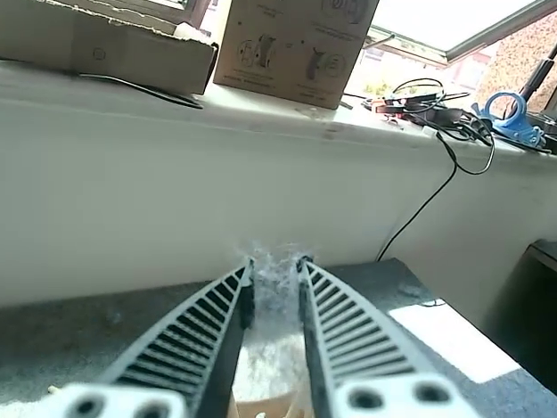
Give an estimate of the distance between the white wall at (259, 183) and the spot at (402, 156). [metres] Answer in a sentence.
As the crow flies, the white wall at (259, 183) to the spot at (402, 156) is 0.260 metres.

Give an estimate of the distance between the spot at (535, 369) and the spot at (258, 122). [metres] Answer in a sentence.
As the crow flies, the spot at (535, 369) to the spot at (258, 122) is 1.209 metres.

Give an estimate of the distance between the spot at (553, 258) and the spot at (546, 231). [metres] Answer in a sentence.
As the crow flies, the spot at (553, 258) to the spot at (546, 231) is 0.077 metres.

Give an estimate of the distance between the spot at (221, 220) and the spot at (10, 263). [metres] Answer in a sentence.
As the crow flies, the spot at (221, 220) to the spot at (10, 263) is 0.243 metres.

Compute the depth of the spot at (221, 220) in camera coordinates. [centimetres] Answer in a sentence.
Relative to the camera, the spot at (221, 220) sits at a depth of 54.5 centimetres.

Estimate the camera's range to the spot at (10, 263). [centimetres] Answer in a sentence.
The spot at (10, 263) sits 43.0 centimetres from the camera.

